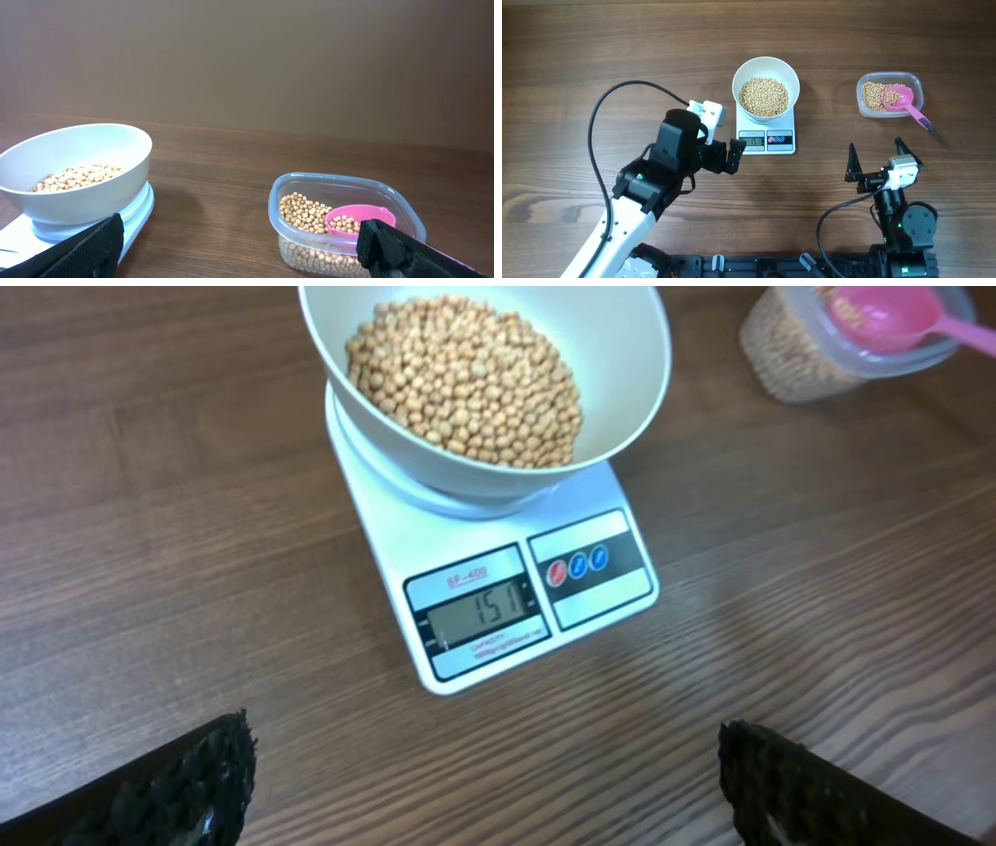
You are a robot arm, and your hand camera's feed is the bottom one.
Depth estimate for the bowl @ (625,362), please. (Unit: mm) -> 261 millimeters from the camera.
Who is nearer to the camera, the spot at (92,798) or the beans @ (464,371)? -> It looks like the spot at (92,798) is nearer.
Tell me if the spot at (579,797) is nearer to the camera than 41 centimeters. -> yes
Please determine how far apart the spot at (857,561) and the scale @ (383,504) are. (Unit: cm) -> It's about 34.8 centimeters.
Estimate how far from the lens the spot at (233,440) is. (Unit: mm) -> Estimated at 274 millimeters.
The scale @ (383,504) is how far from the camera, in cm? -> Roughly 26.3 centimeters from the viewpoint.
